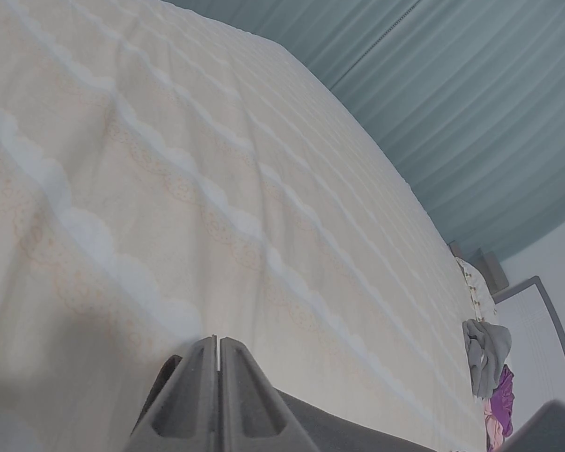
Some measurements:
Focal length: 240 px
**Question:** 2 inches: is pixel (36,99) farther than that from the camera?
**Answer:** yes

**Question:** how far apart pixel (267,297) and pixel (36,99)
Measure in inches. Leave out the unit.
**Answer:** 7.2

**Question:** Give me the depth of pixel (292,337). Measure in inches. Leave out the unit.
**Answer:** 5.6

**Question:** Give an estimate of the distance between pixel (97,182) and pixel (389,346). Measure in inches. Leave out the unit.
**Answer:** 11.1

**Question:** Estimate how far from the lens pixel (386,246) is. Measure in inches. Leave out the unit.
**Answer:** 14.3

